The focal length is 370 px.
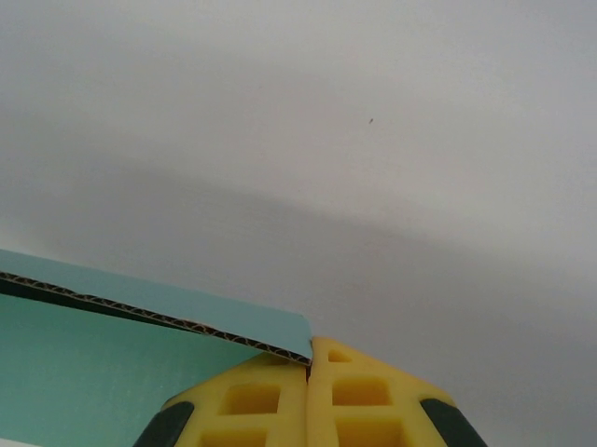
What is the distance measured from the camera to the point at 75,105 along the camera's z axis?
0.864ft

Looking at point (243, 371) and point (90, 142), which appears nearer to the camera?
point (243, 371)

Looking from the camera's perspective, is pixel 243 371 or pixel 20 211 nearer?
pixel 243 371

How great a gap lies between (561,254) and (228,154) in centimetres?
22.6

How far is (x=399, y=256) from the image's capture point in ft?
0.741

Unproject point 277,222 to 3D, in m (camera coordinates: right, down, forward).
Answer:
(-0.015, 0.000, 0.233)

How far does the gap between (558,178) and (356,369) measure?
0.247m

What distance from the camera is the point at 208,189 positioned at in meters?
0.240

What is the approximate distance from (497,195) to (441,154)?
46 mm

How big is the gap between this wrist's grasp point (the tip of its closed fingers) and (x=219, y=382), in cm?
2.9

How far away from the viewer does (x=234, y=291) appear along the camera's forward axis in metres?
0.216

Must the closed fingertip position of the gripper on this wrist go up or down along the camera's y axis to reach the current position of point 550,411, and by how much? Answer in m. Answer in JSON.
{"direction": "down", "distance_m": 0.067}

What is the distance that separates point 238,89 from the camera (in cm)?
27.1

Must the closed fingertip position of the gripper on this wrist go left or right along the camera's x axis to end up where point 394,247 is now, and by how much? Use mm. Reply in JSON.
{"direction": "right", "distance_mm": 58}

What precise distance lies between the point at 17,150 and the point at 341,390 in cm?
28.2

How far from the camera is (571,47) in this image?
292 millimetres

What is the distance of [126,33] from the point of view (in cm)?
29.0

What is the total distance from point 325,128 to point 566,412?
0.728 ft

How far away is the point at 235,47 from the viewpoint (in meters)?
0.287

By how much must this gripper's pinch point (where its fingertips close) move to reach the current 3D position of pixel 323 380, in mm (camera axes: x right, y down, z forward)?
(3, -5, -23)

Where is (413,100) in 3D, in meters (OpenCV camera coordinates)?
(0.084, -0.092, 0.271)

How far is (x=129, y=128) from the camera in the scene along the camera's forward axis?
0.843 ft

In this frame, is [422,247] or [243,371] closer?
[243,371]

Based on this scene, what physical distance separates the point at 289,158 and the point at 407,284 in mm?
113

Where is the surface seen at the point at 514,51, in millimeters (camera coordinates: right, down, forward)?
(172, -138, 290)
